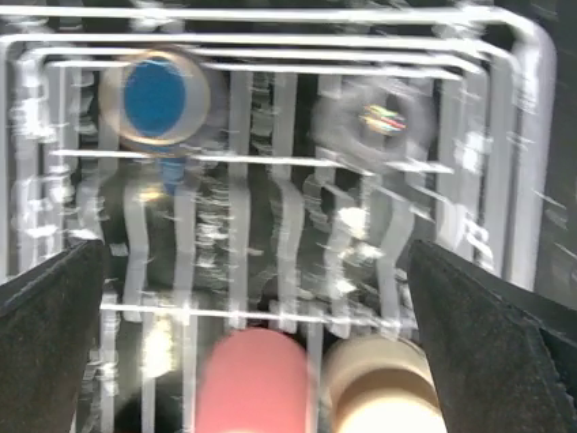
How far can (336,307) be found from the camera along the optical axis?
39.8 cm

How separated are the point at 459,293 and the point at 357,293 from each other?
0.284 metres

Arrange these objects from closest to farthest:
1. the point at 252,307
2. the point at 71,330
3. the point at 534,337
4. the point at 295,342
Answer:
the point at 534,337
the point at 71,330
the point at 295,342
the point at 252,307

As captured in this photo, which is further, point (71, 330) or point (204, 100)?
point (204, 100)

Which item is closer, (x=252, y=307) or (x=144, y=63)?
(x=144, y=63)

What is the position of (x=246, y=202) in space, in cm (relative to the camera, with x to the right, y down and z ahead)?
(-3.1, -1.1, 38.9)

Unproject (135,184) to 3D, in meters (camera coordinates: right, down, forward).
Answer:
(-0.114, -0.024, 0.391)

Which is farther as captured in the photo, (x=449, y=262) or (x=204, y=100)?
(x=204, y=100)

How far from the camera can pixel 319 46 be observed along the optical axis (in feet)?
1.216

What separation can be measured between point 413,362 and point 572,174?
173 mm

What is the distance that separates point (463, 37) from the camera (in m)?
0.365

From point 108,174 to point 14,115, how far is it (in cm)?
8.5

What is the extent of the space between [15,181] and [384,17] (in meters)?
0.298

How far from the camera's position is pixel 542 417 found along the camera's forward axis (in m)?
0.083

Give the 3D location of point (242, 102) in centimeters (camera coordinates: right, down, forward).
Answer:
(-3.3, -8.2, 37.8)

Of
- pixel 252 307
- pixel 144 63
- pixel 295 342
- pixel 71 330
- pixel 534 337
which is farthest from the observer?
pixel 252 307

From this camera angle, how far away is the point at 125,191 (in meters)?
0.392

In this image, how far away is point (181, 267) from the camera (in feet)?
1.310

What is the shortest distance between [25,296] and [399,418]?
0.786 ft

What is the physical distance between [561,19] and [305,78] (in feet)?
0.581

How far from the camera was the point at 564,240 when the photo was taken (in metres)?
0.384

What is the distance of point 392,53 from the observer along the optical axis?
14.52 inches

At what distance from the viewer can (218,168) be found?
387mm
